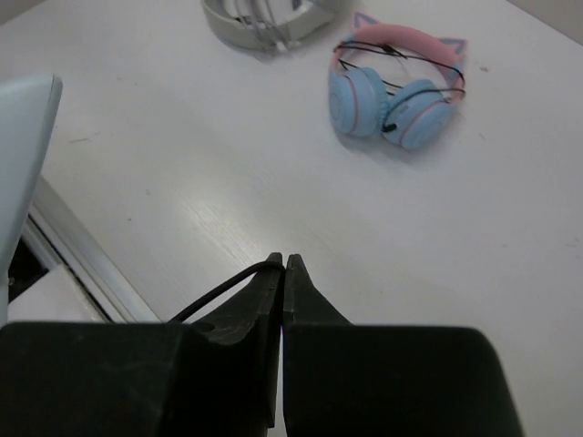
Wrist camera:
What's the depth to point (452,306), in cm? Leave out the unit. 39.4
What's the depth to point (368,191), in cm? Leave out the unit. 44.4
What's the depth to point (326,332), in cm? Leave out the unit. 3.3
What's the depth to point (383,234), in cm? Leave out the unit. 42.4
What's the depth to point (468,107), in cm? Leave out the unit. 49.1
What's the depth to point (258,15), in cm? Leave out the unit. 53.9
